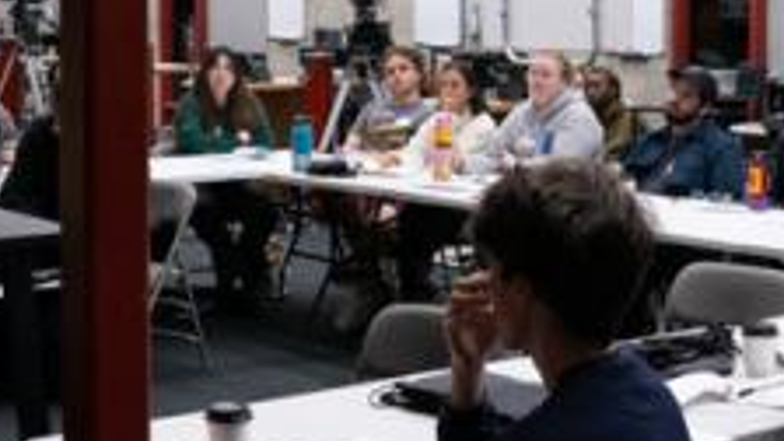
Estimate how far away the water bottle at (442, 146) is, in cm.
728.1
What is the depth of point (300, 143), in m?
7.398
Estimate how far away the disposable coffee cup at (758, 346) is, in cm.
337.1
